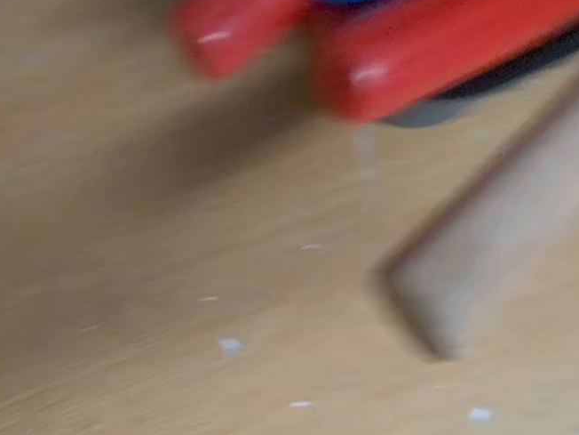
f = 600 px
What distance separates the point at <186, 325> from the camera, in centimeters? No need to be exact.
About 26cm.
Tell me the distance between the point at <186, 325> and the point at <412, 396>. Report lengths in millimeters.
About 101mm.
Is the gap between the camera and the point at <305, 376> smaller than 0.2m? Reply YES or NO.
NO.
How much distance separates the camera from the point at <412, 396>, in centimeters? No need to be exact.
About 25cm.
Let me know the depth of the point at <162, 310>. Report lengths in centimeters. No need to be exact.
About 26cm.
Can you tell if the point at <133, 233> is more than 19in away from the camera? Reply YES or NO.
NO.
